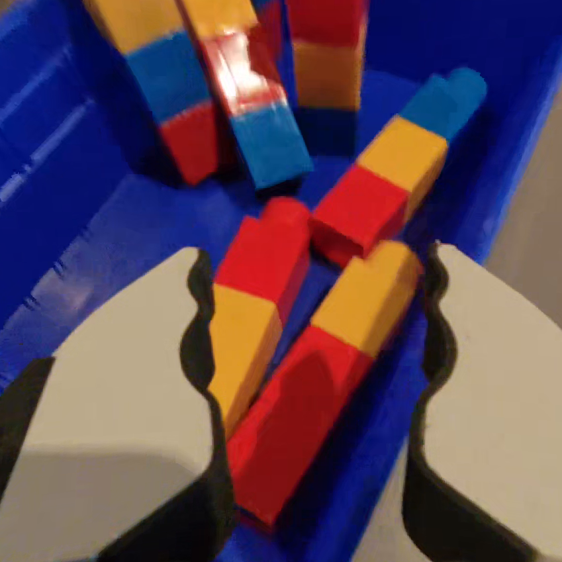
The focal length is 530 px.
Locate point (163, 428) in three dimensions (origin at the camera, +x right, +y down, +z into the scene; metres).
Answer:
(-0.017, 0.022, 0.079)

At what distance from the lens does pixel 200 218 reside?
0.296 m

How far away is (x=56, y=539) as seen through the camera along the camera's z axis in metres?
0.065

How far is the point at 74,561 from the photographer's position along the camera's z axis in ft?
0.205

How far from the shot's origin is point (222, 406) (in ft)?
0.677

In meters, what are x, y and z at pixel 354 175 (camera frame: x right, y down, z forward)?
(0.038, -0.050, 0.259)

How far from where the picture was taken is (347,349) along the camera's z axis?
21.9 centimetres

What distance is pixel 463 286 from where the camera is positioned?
10.9 cm

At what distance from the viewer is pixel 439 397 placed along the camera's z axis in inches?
3.23

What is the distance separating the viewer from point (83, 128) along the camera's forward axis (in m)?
0.278

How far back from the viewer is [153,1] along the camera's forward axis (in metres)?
0.236
